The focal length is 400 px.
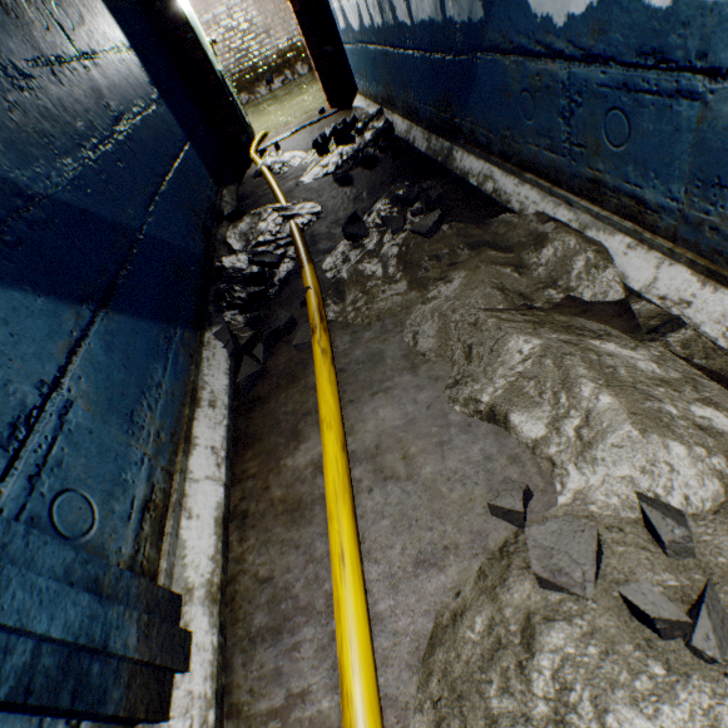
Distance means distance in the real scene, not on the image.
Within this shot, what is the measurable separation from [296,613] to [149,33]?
16.6 feet

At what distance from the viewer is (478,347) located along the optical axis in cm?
134

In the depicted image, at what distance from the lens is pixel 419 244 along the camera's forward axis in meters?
1.91

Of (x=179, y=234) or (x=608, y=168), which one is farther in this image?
(x=179, y=234)

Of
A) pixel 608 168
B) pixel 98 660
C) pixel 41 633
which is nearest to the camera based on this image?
pixel 41 633

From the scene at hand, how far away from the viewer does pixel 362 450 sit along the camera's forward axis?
1308 millimetres

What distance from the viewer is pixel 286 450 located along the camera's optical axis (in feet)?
4.70

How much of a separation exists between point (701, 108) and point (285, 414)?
150 centimetres

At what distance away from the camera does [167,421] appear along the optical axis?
1396mm

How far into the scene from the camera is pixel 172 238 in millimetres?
2155

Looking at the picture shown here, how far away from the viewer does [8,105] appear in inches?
52.7

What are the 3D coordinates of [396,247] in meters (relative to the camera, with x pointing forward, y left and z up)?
(1.98, -0.16, 0.57)

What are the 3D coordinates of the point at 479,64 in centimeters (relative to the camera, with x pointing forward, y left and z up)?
(180, -52, 134)

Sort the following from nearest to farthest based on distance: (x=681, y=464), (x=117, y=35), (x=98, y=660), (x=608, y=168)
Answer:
(x=98, y=660) < (x=681, y=464) < (x=608, y=168) < (x=117, y=35)

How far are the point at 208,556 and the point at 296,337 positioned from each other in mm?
933

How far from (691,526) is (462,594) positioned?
19.3 inches

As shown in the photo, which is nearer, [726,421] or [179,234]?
[726,421]

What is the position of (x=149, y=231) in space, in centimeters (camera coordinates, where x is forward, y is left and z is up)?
(193, 102, 63)

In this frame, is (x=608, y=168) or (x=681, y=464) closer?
(x=681, y=464)

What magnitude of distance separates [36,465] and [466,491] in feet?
3.34

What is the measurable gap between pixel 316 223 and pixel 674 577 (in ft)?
8.57

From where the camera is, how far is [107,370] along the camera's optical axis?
1225 mm

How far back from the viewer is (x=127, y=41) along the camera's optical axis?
2.99 metres
